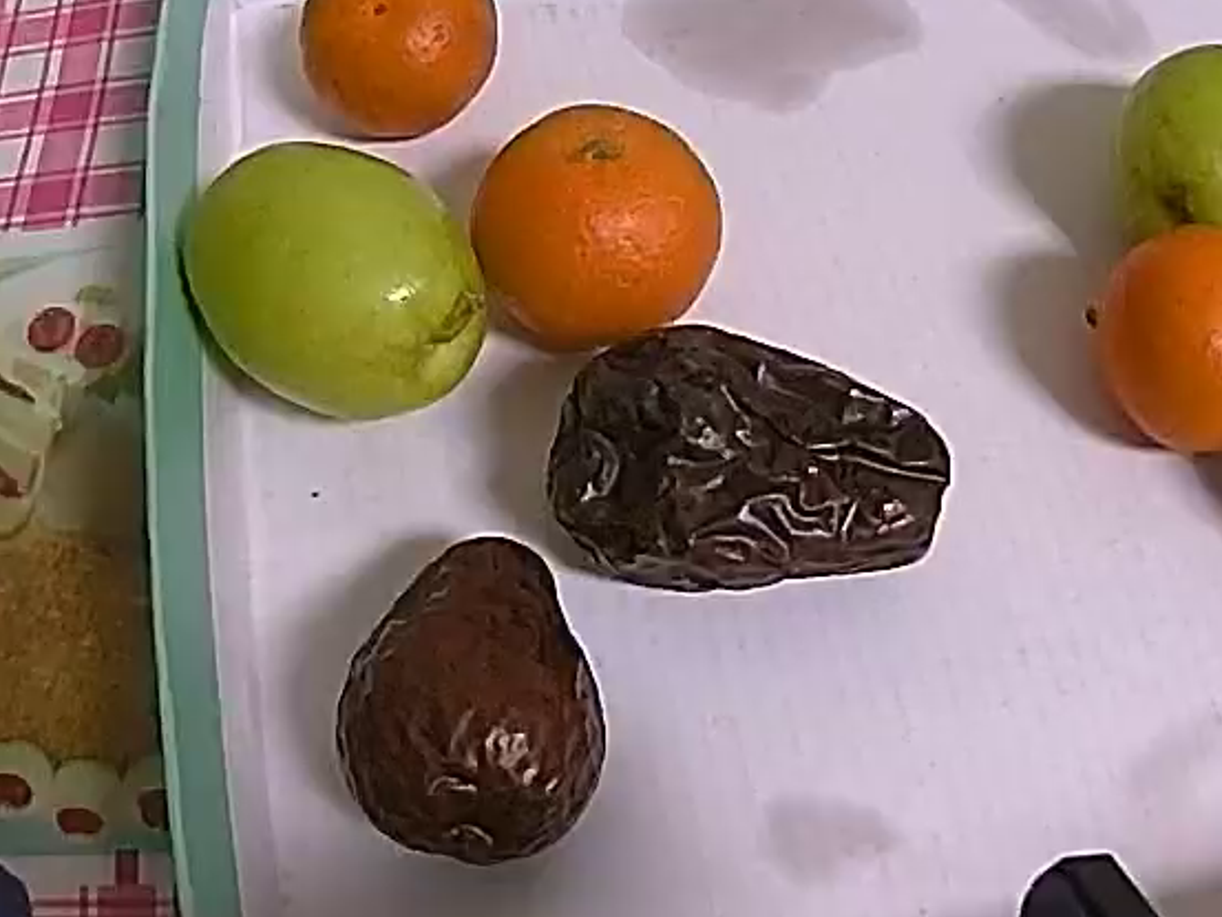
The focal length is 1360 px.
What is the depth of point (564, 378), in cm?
22.2
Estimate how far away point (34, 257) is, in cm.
24.6
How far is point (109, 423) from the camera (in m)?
0.227
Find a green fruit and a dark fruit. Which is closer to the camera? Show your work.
Green fruit: at (330, 275), depth ≈ 19.5 cm
Dark fruit: at (467, 714), depth ≈ 16.5 cm
Compare the depths: 16.5 < 19.5
Closer to the camera: dark fruit
